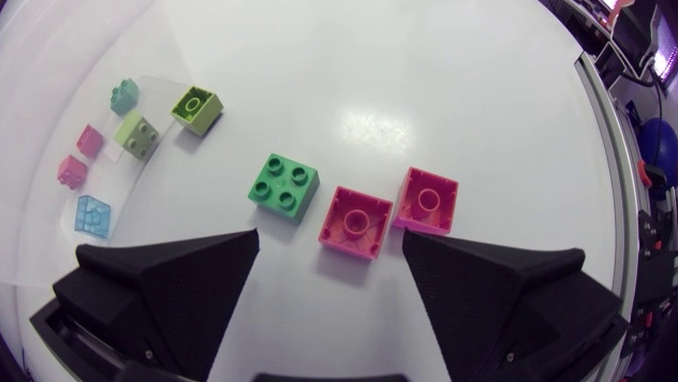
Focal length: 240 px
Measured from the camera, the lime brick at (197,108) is 0.158 meters away.
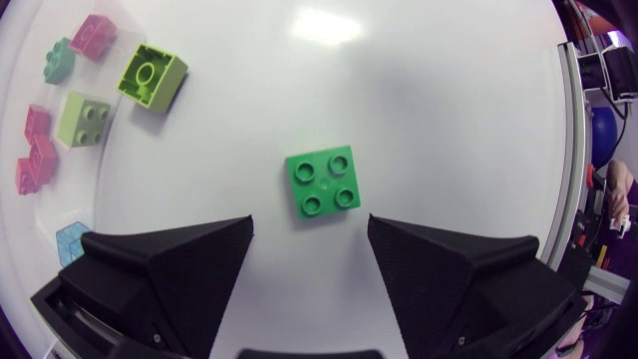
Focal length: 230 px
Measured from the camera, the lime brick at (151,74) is 0.100 meters away.
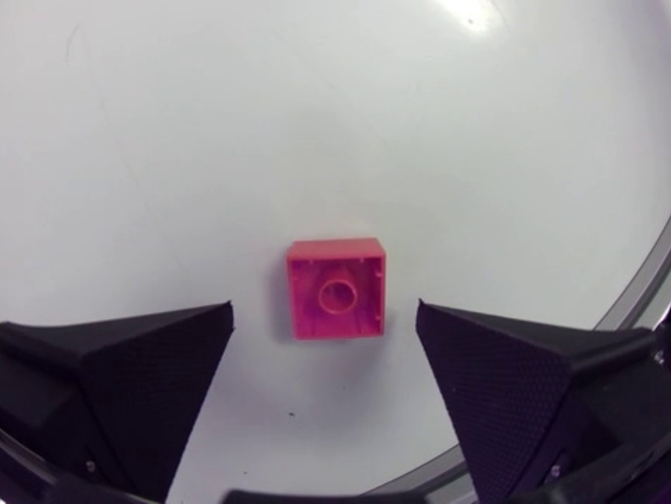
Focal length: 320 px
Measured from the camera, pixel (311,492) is 0.175 meters away.
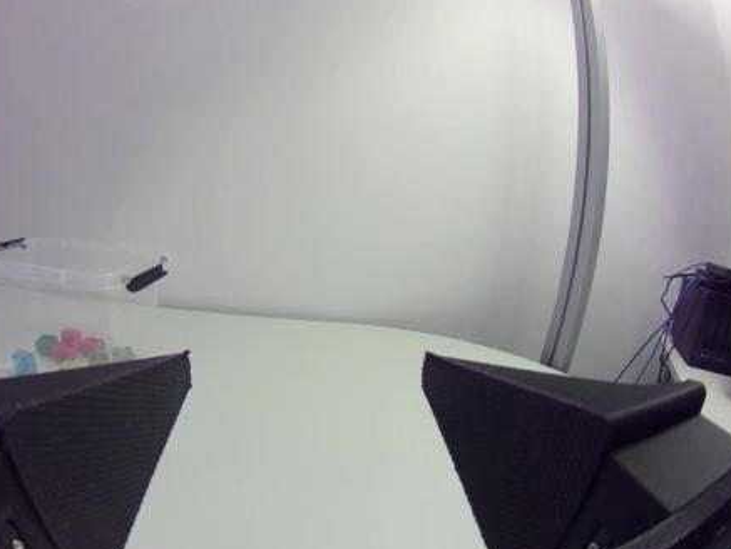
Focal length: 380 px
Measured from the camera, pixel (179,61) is 0.645 meters away.
